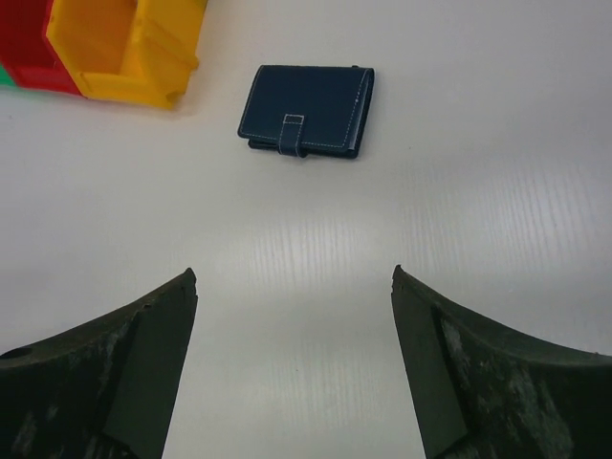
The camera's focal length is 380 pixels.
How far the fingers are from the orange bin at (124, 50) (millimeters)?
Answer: approx. 409mm
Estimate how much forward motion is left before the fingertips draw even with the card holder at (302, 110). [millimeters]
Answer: approx. 199mm
